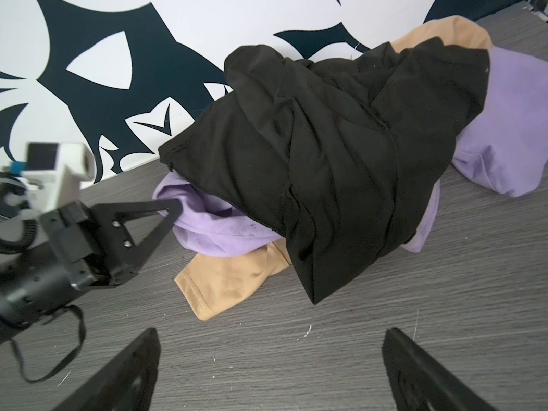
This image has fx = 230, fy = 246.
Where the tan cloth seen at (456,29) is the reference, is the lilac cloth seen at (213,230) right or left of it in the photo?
left
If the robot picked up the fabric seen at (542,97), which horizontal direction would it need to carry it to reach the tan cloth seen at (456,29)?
left
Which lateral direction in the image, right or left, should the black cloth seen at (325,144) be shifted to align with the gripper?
left
